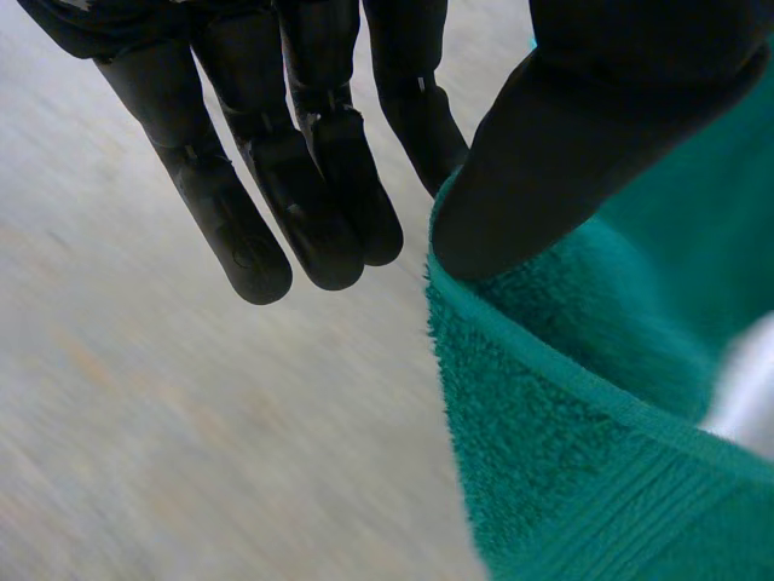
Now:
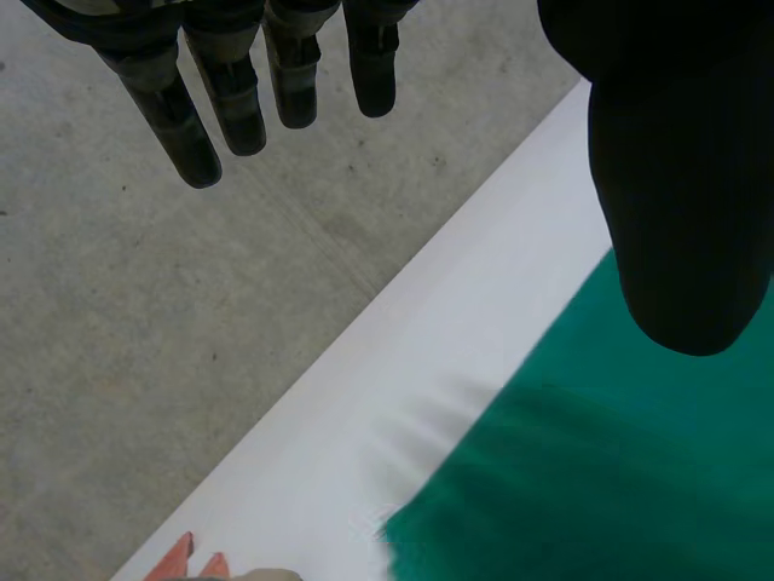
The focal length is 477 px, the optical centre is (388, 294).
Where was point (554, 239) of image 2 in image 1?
out of view
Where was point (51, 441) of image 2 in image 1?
out of view
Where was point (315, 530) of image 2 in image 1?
out of view
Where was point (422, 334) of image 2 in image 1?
out of view
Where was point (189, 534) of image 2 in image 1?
out of view
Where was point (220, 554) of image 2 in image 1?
out of view
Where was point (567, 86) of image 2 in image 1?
out of view
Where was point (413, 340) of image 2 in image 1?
out of view
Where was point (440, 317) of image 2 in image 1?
out of view
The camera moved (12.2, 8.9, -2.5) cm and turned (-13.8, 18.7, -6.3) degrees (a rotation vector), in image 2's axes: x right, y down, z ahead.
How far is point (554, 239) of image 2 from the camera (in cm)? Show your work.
Match in image 1: out of view, so can't triangulate
Estimated depth ≈ 38.8 cm
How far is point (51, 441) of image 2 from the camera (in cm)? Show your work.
Match in image 1: out of view, so can't triangulate
Estimated depth ≈ 53.6 cm
